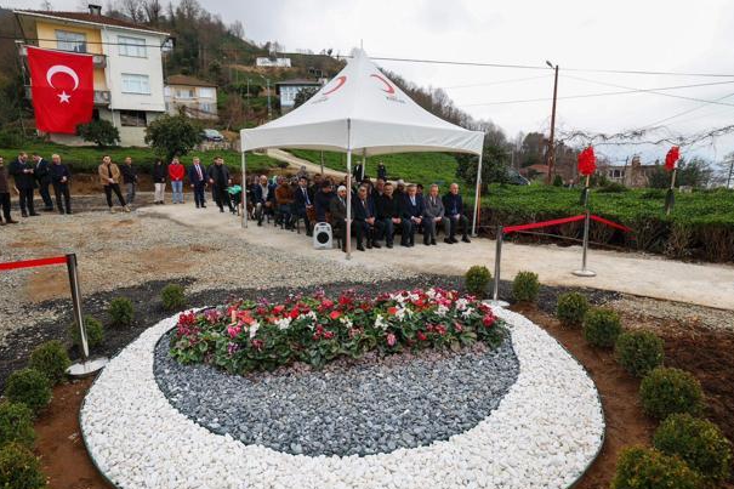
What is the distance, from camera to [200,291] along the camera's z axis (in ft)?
19.1

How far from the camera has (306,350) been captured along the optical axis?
3.50 meters

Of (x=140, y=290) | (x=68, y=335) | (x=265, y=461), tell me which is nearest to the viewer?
(x=265, y=461)

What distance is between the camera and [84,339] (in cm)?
369

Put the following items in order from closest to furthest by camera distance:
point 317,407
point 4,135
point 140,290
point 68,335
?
point 317,407
point 68,335
point 140,290
point 4,135

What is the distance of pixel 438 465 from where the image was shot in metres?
2.45

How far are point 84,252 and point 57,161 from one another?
519 cm

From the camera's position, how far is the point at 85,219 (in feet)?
35.7

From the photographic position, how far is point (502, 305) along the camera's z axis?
5.23 meters

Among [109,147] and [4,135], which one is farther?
[109,147]

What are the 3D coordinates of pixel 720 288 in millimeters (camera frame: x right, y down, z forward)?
(4706, 584, 5930)

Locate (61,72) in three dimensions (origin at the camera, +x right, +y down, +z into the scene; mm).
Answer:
(-9653, -5436, 12913)

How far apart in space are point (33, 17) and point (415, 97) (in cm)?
3386

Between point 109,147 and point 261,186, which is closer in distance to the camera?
point 261,186

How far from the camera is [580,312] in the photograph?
4.55 metres

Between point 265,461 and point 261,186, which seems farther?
point 261,186

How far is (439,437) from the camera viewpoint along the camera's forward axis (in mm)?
2696

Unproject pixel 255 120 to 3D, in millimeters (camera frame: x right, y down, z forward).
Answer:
(-10788, -11914, 40372)

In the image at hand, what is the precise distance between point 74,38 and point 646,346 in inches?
1409

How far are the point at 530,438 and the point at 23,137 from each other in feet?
97.5

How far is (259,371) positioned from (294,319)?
51 cm

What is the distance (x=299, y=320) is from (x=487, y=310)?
1.83 m

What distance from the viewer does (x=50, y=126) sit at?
43.0 feet
